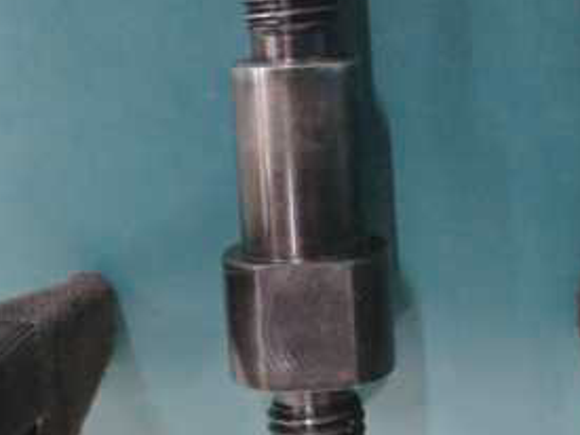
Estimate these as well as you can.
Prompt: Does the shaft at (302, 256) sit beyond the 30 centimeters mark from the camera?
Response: no

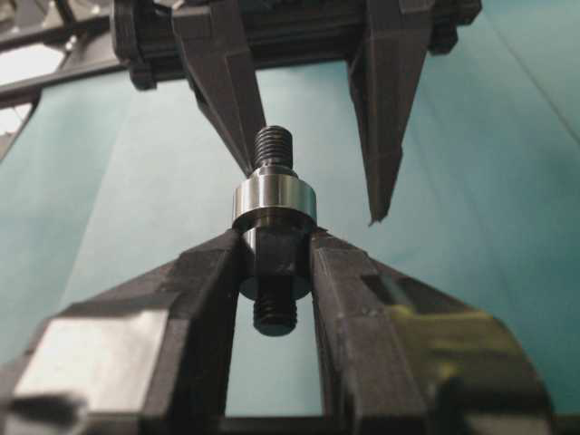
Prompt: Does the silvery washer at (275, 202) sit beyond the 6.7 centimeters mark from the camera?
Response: yes

